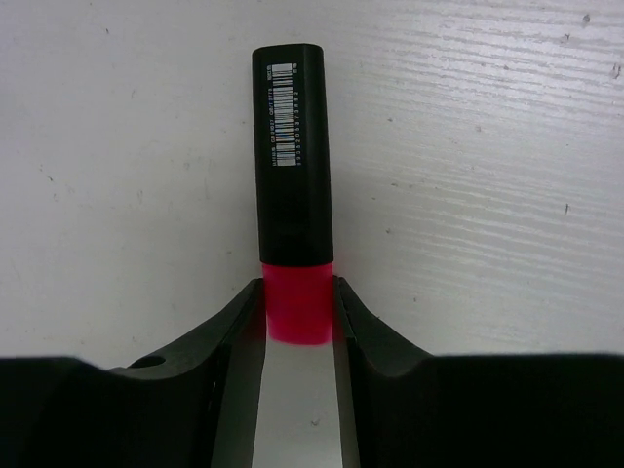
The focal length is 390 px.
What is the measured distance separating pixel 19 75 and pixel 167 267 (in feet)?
0.327

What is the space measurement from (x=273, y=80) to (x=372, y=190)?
5.1 cm

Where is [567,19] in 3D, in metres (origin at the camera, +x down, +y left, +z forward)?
(-0.068, -0.079, 0.119)

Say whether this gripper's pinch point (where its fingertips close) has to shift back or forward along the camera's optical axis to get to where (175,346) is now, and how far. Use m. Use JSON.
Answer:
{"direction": "back", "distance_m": 0.065}

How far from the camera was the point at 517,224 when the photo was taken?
0.135m

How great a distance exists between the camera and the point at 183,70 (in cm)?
14.5

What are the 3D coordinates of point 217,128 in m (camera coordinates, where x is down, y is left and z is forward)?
(-0.042, 0.037, 0.147)

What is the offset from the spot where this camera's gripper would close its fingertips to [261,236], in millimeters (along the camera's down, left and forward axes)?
(-19, 13, -12)

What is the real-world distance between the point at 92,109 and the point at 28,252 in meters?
0.075

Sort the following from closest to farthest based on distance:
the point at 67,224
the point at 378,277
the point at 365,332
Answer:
the point at 365,332 < the point at 378,277 < the point at 67,224

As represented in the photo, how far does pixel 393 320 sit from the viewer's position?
151 mm

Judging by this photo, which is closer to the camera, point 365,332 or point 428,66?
point 365,332

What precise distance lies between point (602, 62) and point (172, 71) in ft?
0.483

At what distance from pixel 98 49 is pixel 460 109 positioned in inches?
5.45

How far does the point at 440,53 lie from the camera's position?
0.128 m

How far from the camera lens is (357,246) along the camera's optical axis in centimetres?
14.7

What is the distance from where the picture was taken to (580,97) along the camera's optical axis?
12.3 cm

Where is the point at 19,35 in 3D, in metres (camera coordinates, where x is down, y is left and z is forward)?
(-0.081, 0.118, 0.154)

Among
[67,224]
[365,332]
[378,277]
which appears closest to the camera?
[365,332]

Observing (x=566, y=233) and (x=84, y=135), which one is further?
(x=84, y=135)

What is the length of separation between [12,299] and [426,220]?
7.68 inches

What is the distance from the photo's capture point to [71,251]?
6.75 inches

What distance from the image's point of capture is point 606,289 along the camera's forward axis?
134 millimetres

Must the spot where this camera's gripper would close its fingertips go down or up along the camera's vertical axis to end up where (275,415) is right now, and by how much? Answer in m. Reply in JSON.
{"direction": "down", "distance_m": 0.060}

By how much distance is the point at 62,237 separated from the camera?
0.171 meters

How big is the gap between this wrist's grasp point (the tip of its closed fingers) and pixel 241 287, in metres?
0.027
